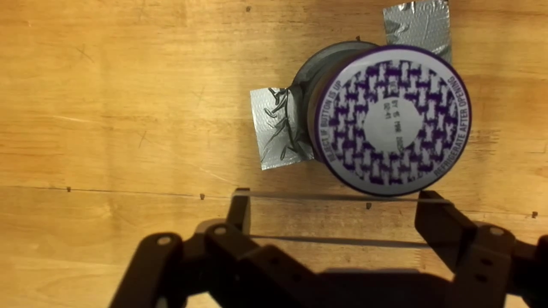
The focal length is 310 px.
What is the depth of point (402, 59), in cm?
12.7
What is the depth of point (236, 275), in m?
0.097
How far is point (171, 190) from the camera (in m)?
0.298
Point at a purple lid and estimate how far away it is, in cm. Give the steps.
Pixel: (394, 110)
Opposite edges: (330, 169), (457, 74)
Apparent size = sqrt((457 - 330)^2 + (169 - 74)^2) = 159 px
Actual size: about 6.4 cm
Depth = focal length * actual size / apparent size = 310 * 6.4 / 159 = 12.5 cm
